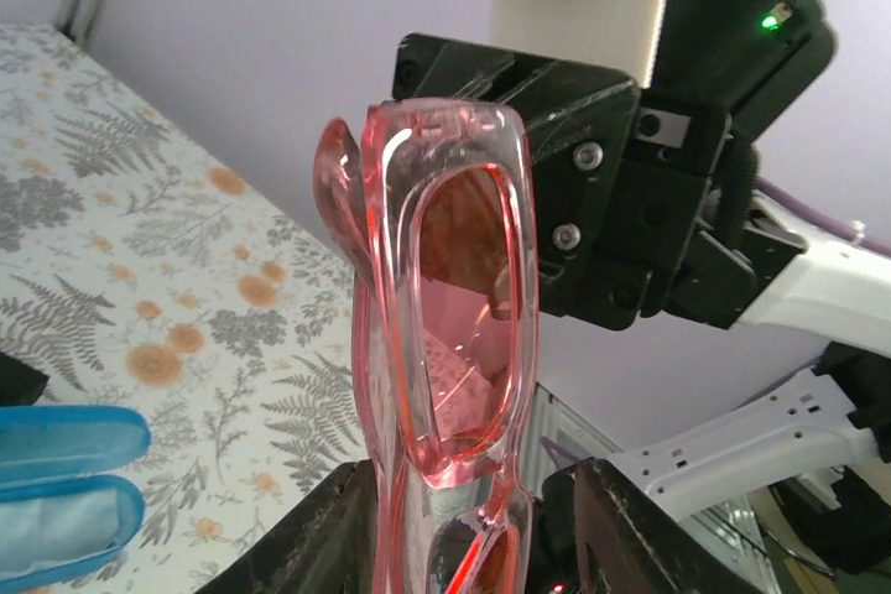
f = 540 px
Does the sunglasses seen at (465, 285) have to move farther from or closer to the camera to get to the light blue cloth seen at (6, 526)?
Farther.
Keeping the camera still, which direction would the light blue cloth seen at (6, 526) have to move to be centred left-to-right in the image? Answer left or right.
Right.
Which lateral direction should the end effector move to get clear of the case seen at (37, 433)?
Right.
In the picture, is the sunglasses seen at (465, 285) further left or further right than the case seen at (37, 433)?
Right.
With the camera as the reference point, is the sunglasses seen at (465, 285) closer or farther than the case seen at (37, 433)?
Closer.
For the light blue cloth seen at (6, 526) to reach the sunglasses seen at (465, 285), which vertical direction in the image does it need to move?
Up.
